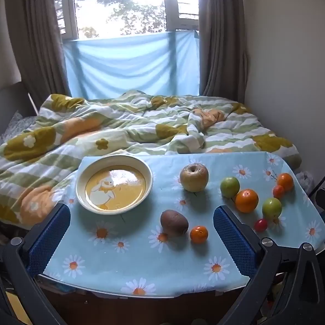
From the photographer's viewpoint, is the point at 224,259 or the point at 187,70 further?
the point at 187,70

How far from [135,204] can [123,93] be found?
1.55m

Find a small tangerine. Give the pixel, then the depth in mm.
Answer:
(199, 234), 326 mm

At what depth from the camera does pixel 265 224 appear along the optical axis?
33.8cm

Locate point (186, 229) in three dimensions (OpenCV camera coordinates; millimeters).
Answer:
(54, 143, 342)

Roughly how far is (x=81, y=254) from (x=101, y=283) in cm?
8.5

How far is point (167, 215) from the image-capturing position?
357 mm

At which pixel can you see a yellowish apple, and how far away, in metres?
(193, 177), 0.413 metres

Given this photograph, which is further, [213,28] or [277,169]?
[213,28]

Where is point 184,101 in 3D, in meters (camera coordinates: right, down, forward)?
(0.194, -0.507, 1.362)

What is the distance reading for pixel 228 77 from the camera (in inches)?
58.94

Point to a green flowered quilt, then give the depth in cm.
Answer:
(116,128), 104.2 cm

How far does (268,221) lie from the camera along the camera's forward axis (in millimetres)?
364

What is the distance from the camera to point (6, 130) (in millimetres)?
894

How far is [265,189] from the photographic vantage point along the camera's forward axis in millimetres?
446

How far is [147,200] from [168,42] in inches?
62.49

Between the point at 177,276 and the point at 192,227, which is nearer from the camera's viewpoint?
the point at 177,276

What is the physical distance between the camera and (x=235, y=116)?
3.886 feet

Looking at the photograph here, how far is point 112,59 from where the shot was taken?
140.7 cm

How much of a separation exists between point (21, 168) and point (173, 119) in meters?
1.04

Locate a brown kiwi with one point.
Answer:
(173, 222)
